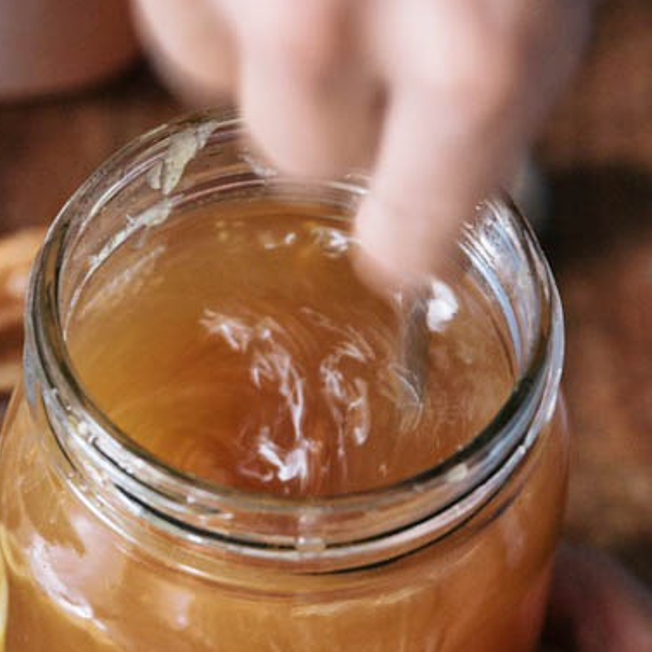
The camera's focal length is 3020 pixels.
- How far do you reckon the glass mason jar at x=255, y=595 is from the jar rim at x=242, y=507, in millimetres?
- 23 mm
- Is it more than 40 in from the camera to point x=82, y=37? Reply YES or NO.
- NO
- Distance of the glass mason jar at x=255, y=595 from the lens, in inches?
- 18.8 in
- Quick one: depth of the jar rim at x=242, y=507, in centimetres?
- 46.1 cm
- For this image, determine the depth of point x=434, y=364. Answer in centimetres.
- 51.6 cm
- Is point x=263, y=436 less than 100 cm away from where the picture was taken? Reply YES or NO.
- YES
